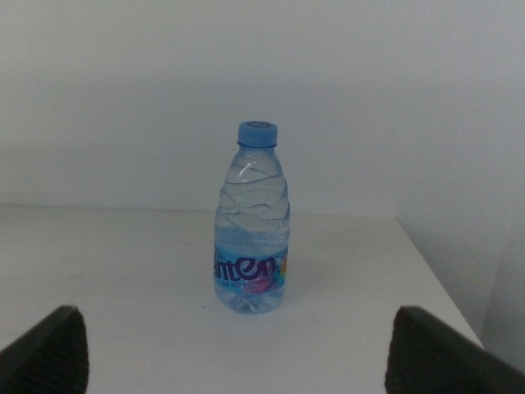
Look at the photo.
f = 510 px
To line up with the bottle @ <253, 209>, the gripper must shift right.
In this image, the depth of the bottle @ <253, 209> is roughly 42.8 cm.
